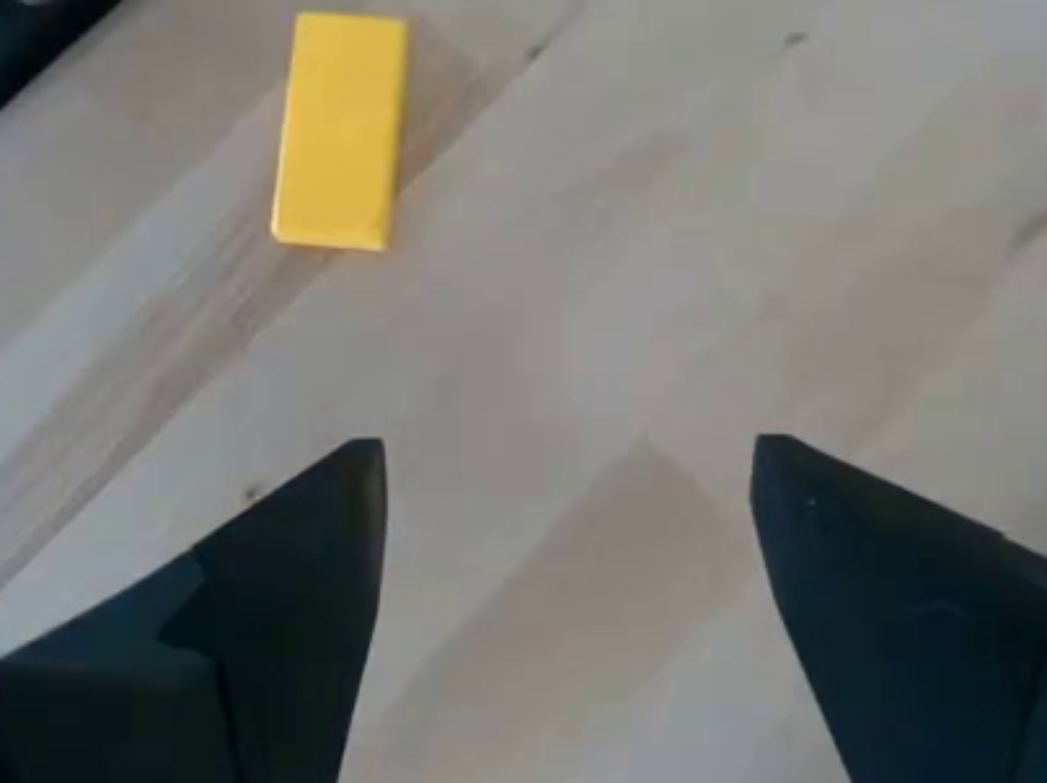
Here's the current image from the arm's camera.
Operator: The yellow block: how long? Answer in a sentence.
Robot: Lengthwise, the yellow block comes in at around 64 millimeters.
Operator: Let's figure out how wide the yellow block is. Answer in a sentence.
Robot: Edge to edge, the yellow block spans 30 millimeters.
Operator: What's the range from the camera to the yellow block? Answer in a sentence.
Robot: Judging by eye, the yellow block is 226 millimeters from the camera.
